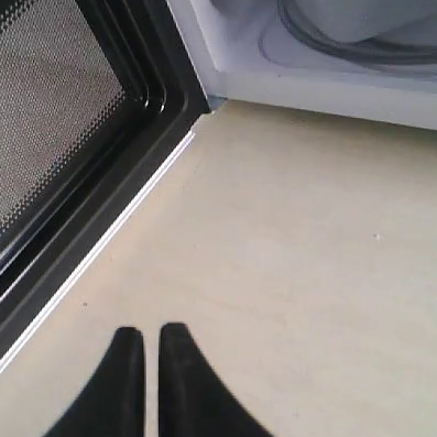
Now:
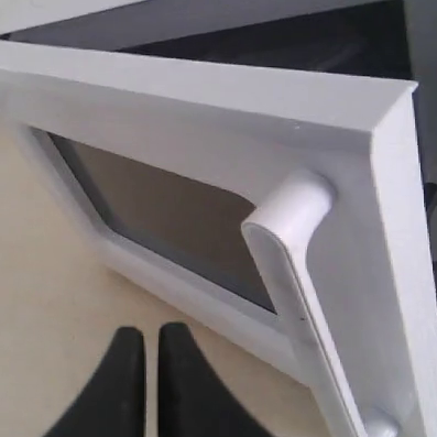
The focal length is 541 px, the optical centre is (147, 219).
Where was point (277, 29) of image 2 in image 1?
out of view
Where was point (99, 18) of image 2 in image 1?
out of view
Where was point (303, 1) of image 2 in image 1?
out of view
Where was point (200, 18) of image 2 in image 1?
out of view
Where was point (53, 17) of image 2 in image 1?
out of view
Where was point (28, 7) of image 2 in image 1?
out of view
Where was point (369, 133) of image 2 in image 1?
out of view
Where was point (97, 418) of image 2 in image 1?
on the gripper
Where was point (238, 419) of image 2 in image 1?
on the gripper
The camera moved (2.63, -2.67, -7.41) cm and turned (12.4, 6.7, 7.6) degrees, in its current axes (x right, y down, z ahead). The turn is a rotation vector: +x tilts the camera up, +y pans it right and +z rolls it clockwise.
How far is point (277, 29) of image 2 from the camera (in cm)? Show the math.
Same point in image 1: out of view, so can't triangulate
Estimated depth ≈ 31.9 cm
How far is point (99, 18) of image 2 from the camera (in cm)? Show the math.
Same point in image 1: out of view, so can't triangulate
Estimated depth ≈ 36.7 cm
